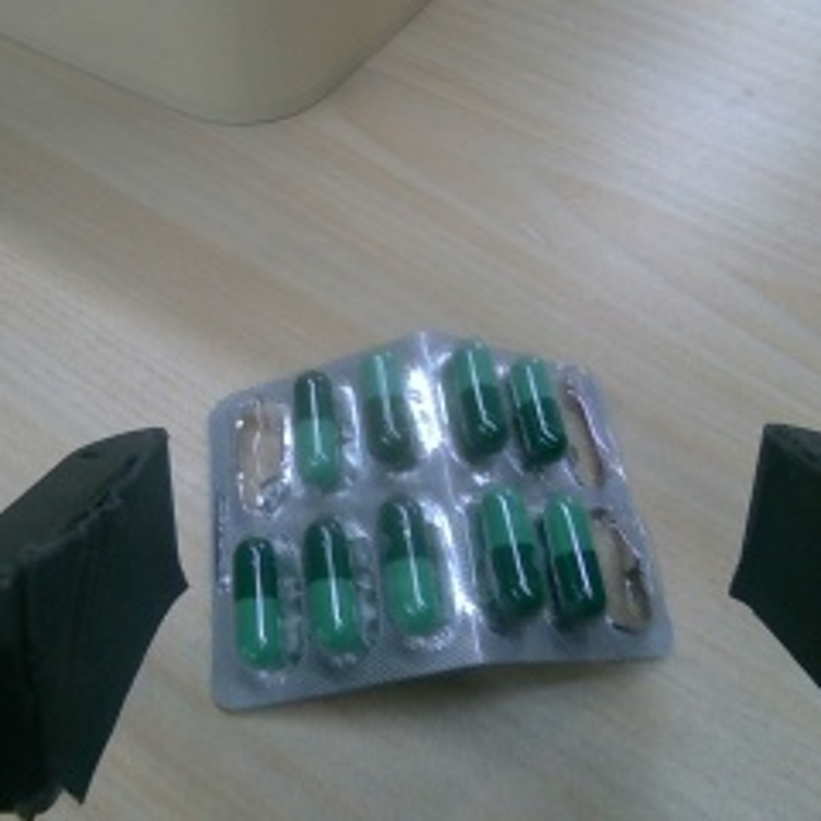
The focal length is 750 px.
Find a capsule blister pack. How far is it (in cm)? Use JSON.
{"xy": [432, 531], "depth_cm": 11.5}
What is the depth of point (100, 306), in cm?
15.5
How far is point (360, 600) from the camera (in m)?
0.112
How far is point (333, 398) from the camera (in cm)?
12.8
